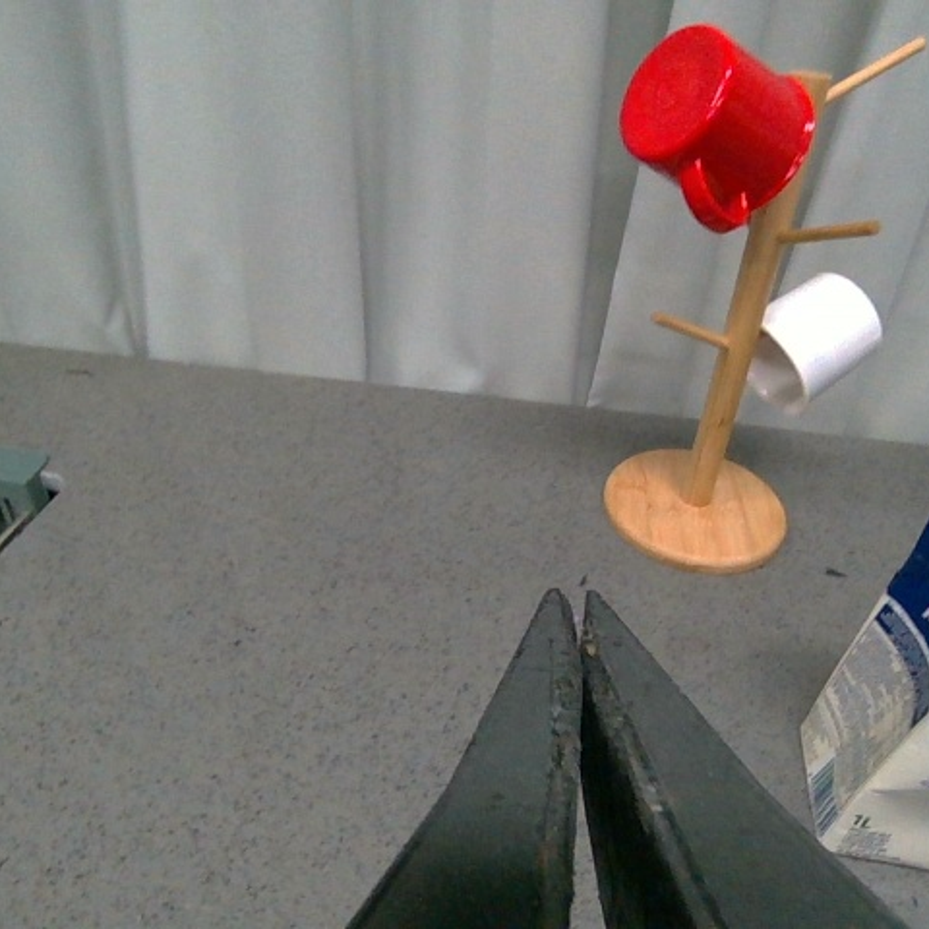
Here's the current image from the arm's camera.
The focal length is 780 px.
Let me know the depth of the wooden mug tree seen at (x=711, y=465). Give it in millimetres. 535 millimetres
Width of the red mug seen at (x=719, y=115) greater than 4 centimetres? yes
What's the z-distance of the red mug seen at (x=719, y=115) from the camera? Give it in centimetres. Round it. 35 centimetres
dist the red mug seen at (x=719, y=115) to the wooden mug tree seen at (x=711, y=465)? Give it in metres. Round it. 0.25 metres
